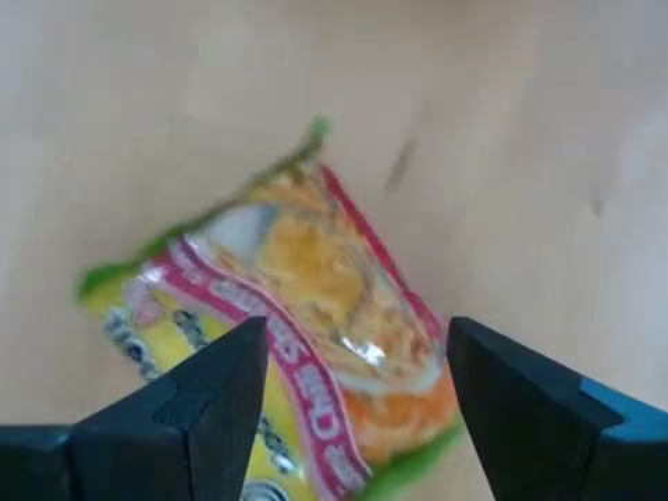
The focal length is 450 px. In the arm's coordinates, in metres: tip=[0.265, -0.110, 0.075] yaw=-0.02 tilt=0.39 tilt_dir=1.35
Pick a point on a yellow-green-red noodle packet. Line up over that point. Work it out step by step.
Yellow-green-red noodle packet: pixel (298, 334)
Going straight down, the gripper lands at: (333, 315)
Offset right in the image: about -0.012 m
Offset up in the image: about -0.006 m
Image right, in the arm's axes = (cos(yaw), sin(yaw)) = (cos(-0.02), sin(-0.02)) = (1.000, -0.020)
Image up, in the arm's axes = (-sin(yaw), cos(yaw)) = (0.020, 1.000)
Move = offset right * image right + offset up * image up = -0.012 * (1.000, -0.020) + (-0.006) * (0.020, 1.000) = (-0.012, -0.006) m
Target = tip + move = (0.265, -0.110) + (-0.012, -0.006) = (0.253, -0.116) m
Distance to move = sqrt((-0.012)^2 + (-0.006)^2) = 0.013 m
Lined up before moving (within 0.02 m)? 0.013 < 0.02, so yes
